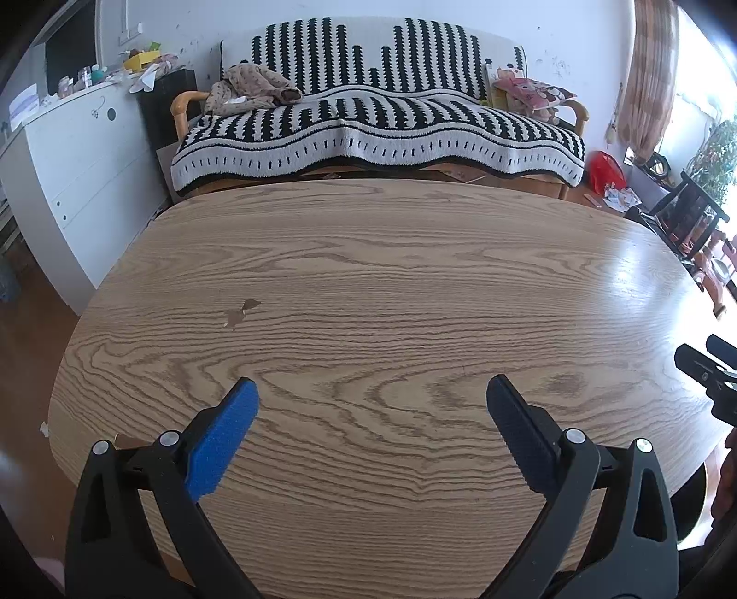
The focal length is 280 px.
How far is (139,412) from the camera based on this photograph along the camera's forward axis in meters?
0.183

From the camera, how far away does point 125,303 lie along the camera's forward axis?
0.270 m

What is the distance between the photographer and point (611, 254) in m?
0.343

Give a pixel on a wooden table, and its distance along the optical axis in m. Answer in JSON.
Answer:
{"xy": [369, 277], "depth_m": 0.296}

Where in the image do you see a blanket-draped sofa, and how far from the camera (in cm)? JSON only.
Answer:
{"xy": [377, 124], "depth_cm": 77.0}

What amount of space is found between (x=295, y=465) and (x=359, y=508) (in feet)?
0.179

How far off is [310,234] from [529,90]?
127.3cm

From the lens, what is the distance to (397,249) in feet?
1.074

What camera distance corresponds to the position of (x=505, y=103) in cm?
102.7

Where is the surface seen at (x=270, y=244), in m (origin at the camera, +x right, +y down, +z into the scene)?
(-0.124, -0.068, 0.335)

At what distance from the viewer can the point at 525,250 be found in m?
0.334

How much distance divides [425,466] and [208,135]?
1.030 meters

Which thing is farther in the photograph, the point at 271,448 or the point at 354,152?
the point at 354,152

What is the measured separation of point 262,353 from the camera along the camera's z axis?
0.769 feet

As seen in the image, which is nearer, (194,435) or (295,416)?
(194,435)

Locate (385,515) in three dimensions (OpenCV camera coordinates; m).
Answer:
(0.010, 0.145, 0.149)

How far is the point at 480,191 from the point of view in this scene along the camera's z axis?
439 millimetres

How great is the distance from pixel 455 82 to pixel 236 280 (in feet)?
4.611

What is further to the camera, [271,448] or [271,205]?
[271,205]

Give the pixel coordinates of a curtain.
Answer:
(650, 70)
